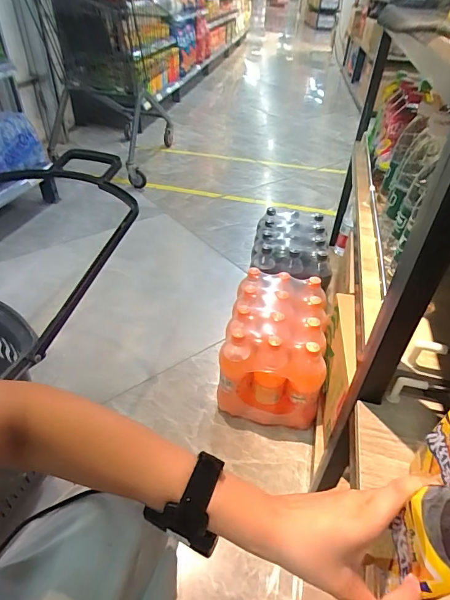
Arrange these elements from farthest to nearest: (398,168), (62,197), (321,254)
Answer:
1. (62,197)
2. (321,254)
3. (398,168)

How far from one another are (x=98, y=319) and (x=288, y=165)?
6.179ft

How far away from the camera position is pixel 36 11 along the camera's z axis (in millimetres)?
1959

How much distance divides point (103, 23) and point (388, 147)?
179.1cm

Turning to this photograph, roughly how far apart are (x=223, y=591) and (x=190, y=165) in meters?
2.259

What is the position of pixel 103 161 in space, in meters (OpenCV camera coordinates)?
(-0.298, -0.340, 0.947)

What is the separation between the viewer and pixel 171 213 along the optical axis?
1.919 metres

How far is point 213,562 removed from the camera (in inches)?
28.67

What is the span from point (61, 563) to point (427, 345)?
0.474 meters

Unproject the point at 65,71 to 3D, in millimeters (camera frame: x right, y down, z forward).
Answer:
(-911, -1304, 2203)

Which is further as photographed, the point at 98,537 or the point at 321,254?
the point at 321,254

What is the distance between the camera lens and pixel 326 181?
239.1 cm

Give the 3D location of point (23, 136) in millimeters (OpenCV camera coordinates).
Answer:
(-876, -708, 1674)

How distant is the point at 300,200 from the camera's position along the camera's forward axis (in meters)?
2.136

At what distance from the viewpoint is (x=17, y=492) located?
2.402 ft

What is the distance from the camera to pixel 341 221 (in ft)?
4.710

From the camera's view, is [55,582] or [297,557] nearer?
[297,557]

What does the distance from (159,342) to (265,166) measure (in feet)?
5.940

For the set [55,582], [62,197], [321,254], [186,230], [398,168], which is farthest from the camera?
[62,197]

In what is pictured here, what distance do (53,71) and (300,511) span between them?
2.729 m

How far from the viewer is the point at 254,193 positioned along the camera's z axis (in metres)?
2.231

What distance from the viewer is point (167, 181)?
2.387 m

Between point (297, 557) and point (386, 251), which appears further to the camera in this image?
point (386, 251)
